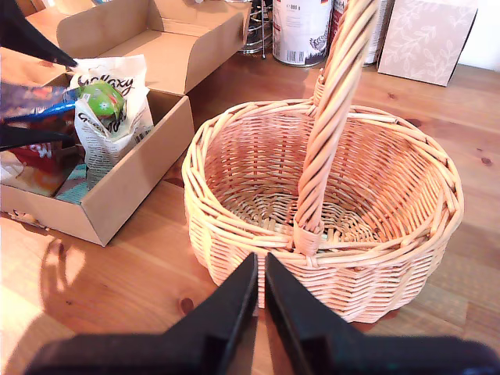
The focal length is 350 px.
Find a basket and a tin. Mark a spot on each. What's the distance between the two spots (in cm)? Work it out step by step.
Basket: at (233, 156), depth ≈ 36.2 cm
Tin: at (301, 27), depth ≈ 58.7 cm
Difference in the image plane ≈ 25.3 cm
Depth difference = 58.7 - 36.2 = 22.5 cm
Straight-line distance = √(difference in the image plane² + depth difference²) = √(25.3² + 22.5²) = 33.9 cm
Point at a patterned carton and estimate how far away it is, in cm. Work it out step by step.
Location: (426, 35)
Edge pixels: (389, 27), (464, 45)
Apparent size = √((464 - 389)² + (45 - 27)²) = 77 px
Real size ≈ 11.2 cm
Distance from the camera = focal length · real size / apparent size = 350 · 11.2 / 77 = 50.9 cm
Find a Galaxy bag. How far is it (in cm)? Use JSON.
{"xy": [106, 150], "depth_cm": 38.7}
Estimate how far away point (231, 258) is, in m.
0.265
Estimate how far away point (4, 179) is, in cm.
36.8
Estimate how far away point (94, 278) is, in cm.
34.7
